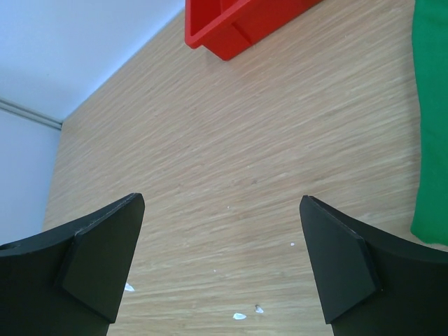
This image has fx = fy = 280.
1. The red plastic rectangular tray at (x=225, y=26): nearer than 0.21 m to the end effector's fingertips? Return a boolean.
false
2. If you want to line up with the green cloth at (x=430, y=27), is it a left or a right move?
The green cloth at (x=430, y=27)? right.
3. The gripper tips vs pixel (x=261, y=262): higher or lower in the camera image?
In the camera image, the gripper tips appear higher than pixel (x=261, y=262).
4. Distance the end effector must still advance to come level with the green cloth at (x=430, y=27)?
14.2 cm more.
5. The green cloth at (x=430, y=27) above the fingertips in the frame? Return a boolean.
True.
